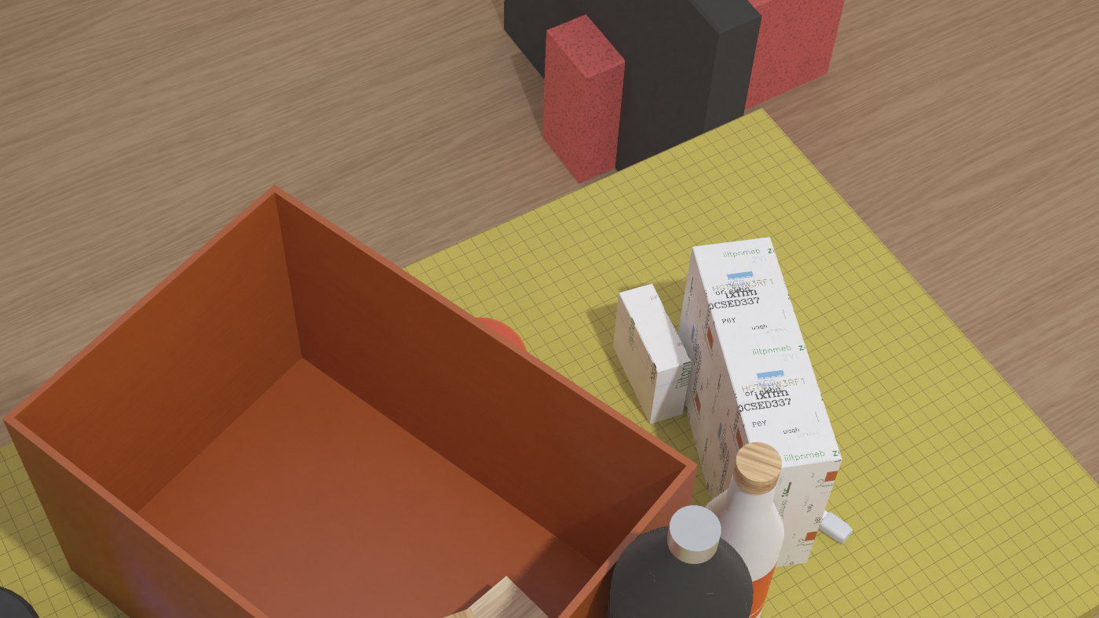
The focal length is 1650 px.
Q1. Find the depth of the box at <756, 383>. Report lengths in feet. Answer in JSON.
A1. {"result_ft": 3.9}

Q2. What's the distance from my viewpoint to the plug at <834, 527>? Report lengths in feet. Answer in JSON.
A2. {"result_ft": 4.3}

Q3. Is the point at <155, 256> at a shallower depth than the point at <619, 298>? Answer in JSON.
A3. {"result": false}

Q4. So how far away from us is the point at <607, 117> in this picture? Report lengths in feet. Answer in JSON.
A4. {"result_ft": 8.6}

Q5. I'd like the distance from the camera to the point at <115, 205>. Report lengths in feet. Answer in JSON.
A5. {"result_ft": 8.7}

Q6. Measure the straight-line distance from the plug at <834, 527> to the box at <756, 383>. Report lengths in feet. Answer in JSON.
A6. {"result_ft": 0.6}

